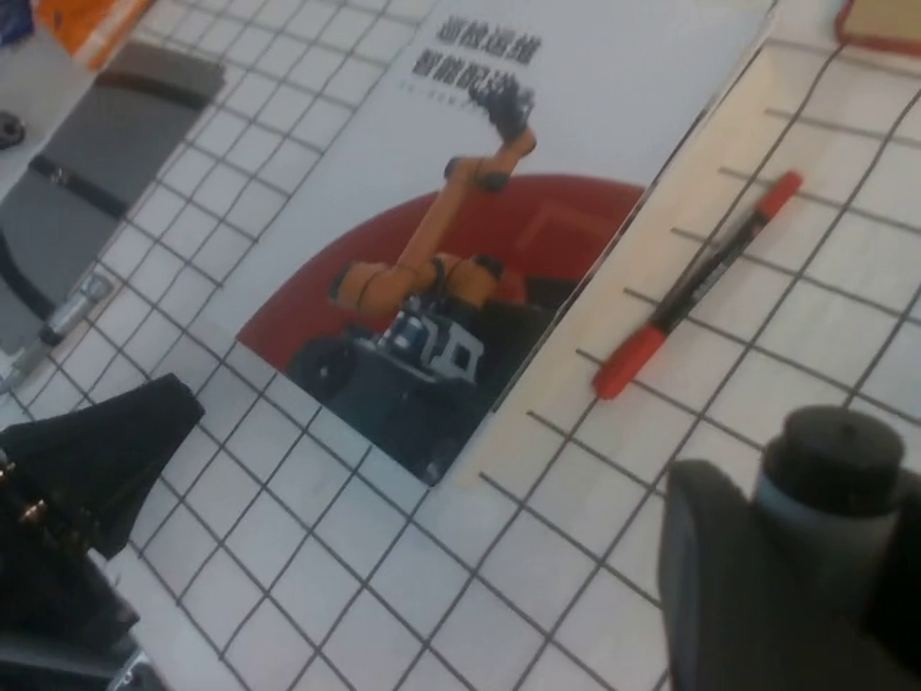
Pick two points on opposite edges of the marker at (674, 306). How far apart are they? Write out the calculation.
Real size ~ 14.2 cm
Endpoints: (597, 395), (792, 172)
Size in the image = sqrt((792 - 597)**2 + (395 - 172)**2) = 296 px
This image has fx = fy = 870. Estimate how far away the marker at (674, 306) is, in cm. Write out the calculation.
Distance = focal length * real size / size in the image = 870 * 14.2 / 296 = 41.7 cm
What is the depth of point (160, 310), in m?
0.616
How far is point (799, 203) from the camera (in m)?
0.414
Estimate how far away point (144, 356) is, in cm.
60.1
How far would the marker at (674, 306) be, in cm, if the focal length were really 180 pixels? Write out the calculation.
Distance = focal length * real size / size in the image = 180 * 14.2 / 296 = 8.6 cm
